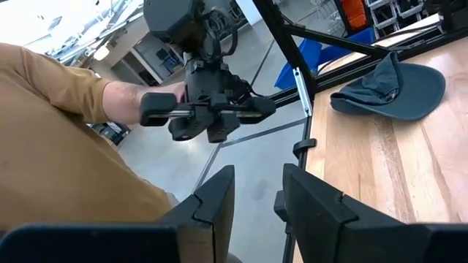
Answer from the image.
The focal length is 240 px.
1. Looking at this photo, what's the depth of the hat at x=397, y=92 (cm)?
51.2 cm
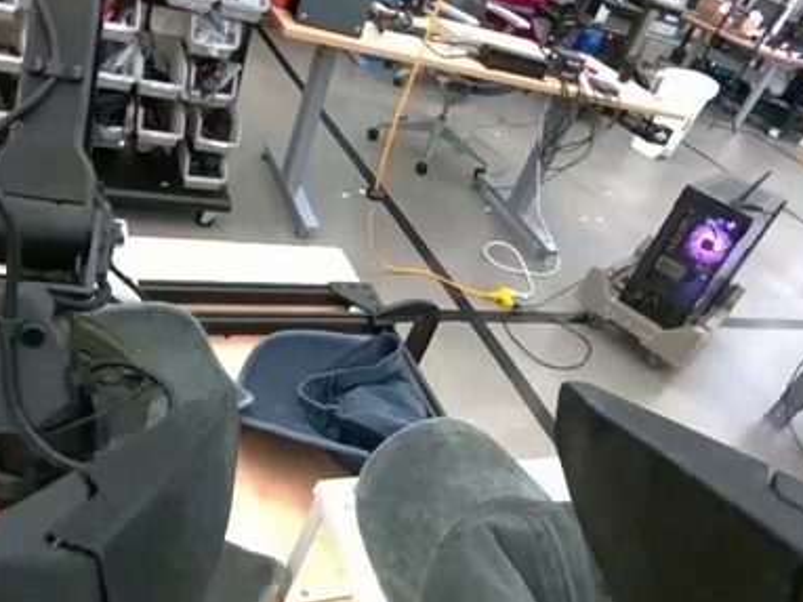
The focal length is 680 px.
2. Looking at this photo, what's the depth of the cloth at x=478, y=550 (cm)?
38.3 cm
